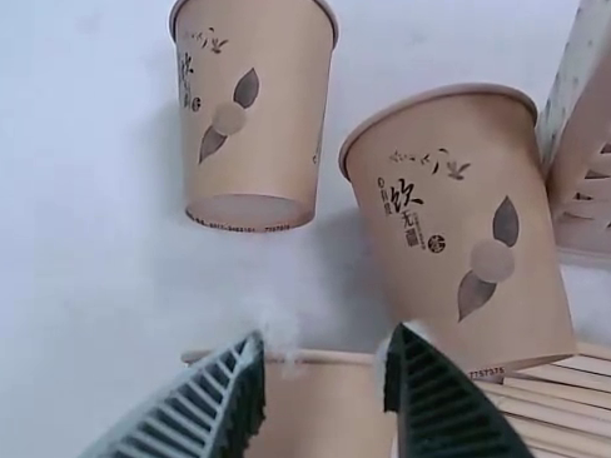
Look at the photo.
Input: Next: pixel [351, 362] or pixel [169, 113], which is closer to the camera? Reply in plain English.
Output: Comparing pixel [351, 362] and pixel [169, 113], the smaller distance from the camera belongs to pixel [351, 362].
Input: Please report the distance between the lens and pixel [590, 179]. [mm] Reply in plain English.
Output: In this image, the depth of pixel [590, 179] is roughly 170 millimetres.
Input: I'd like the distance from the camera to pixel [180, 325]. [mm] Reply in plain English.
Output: From the viewpoint of this photo, pixel [180, 325] is 250 millimetres away.
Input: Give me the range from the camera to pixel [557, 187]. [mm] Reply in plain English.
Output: Measured from the camera, pixel [557, 187] is 182 millimetres away.
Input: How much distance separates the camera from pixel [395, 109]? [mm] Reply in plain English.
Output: Along the camera's viewing axis, pixel [395, 109] is 182 millimetres out.
